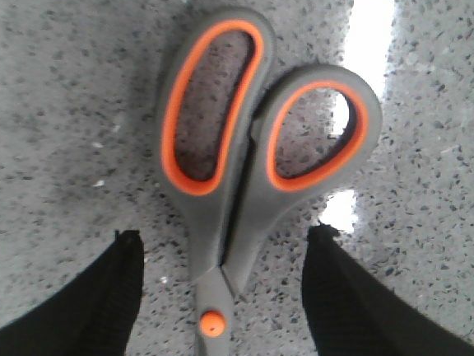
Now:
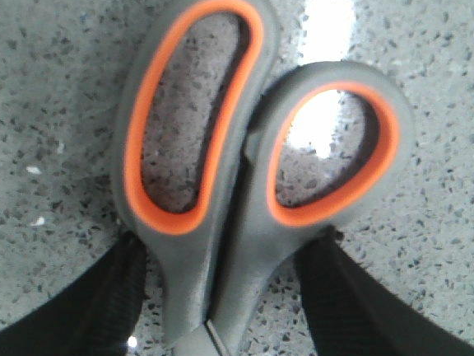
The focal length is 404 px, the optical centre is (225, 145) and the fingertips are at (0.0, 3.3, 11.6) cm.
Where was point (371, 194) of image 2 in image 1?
[349, 166]
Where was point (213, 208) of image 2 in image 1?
[226, 177]
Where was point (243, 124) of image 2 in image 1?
[249, 113]
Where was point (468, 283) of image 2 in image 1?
[436, 244]
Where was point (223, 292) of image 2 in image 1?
[233, 242]
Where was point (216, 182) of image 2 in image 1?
[228, 157]
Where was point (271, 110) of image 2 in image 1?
[270, 102]
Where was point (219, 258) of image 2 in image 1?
[231, 215]
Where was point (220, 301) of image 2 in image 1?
[231, 249]
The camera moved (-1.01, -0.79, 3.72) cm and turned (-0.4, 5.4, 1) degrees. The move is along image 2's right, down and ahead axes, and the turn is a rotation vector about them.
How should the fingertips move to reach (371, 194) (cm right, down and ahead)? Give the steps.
In image 1: (349, 166)
Lens distortion: small
Without the rotation = (349, 166) rotated by (0.4, -5.4, -1) degrees = (309, 161)
Shift in x = 309 - 371 = -62 px
Pixels from centre = 309 - 225 = 84 px
Depth = (focal length * move right - pixels from centre * move ahead) / shift = (404 * (-1.01) - 84 * 3.72) / (-62) = (-408.04 - 312.48) / (-62) = -720.52 / (-62) = 11.6 cm
Right of the camera = (x - centre x) * depth / focal length = (371 - 225) * 11.6 / 404 = 4.2 cm
Down from the camera = (y - centre y) * depth / focal length = (194 - 145) * 11.6 / 404 = 1.4 cm
Offset = (right, down, depth) - fingertips = (4.2, 1.4, 11.6) - (0.0, 3.3, 11.6) = (4.2, -1.9, 0.0) cm
Between the fingers? no
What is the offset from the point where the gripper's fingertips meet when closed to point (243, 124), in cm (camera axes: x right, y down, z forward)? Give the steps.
In image 1: (249, 113)
Lens distortion: small
Without the rotation = (249, 113) rotated by (0.4, -5.4, -1) degrees = (210, 110)
Shift in x = 210 - 243 = -33 px
Pixels from centre = 210 - 225 = -15 px
Depth = (focal length * move right - pixels from centre * move ahead) / shift = (404 * (-1.01) - (-15) * 3.72) / (-33) = (-408.04 - (-55.8)) / (-33) = -352.24 / (-33) = 10.7 cm
Right of the camera = (x - centre x) * depth / focal length = (243 - 225) * 10.7 / 404 = 0.5 cm
Down from the camera = (y - centre y) * depth / focal length = (124 - 145) * 10.7 / 404 = -0.6 cm
Offset = (right, down, depth) - fingertips = (0.5, -0.6, 10.7) - (0.0, 3.3, 11.6) = (0.5, -3.9, -0.9) cm
Between the fingers? no
